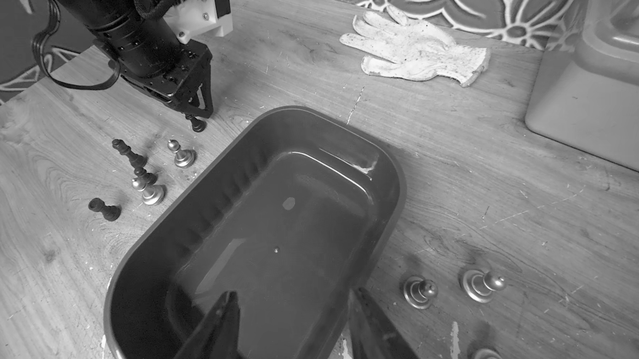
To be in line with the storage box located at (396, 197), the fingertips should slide 3.4 in to the right.
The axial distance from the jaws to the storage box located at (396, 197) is 4.3 in.
